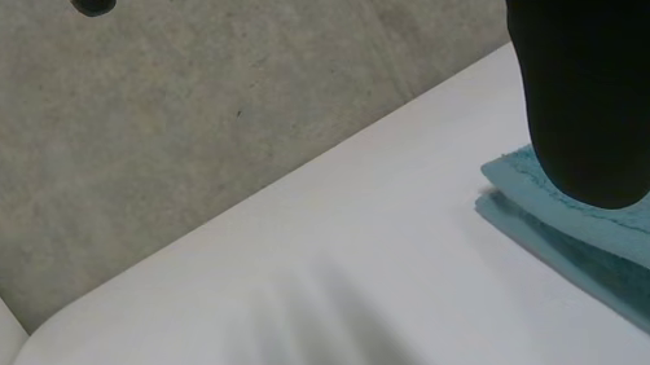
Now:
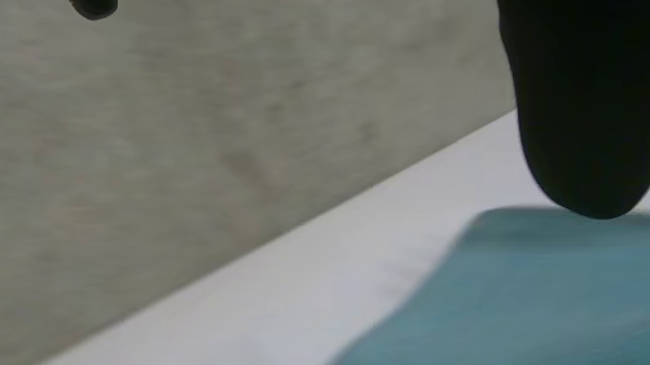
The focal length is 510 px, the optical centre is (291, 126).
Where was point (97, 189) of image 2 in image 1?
[273, 52]
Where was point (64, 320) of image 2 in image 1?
[259, 163]
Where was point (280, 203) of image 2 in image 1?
[434, 55]
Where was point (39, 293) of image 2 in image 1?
[238, 141]
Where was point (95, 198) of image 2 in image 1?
[272, 60]
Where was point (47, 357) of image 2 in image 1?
[251, 192]
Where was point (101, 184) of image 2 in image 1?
[276, 47]
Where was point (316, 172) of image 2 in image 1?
[467, 23]
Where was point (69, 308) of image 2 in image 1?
[262, 153]
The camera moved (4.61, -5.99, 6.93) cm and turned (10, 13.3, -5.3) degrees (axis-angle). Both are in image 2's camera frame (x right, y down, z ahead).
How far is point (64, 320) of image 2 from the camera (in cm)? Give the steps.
Same point in image 1: (259, 163)
Lens distortion: small
Without the rotation = (259, 163) rotated by (-10, -13.3, 5.3) degrees = (125, 249)
Parallax in y = 249 − 320 = -71 px
Pixels from centre = 249 − 126 = 123 px
Depth = (focal length × move down − pixels from centre × move ahead) / parallax = (510 × (-5.99) − 123 × 6.93) / (-71) = (-3054.9 − 852.39) / (-71) = -3907.29 / (-71) = 55.0 cm
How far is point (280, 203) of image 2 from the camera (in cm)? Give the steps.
Same point in image 1: (434, 55)
Lens distortion: small
Without the rotation = (434, 55) rotated by (-10, -13.3, 5.3) degrees = (313, 153)
Parallax in y = 153 − 203 = -50 px
Pixels from centre = 153 − 126 = 27 px
Depth = (focal length × move down − pixels from centre × move ahead) / parallax = (510 × (-5.99) − 27 × 6.93) / (-50) = (-3054.9 − 187.11) / (-50) = -3242.01 / (-50) = 64.8 cm
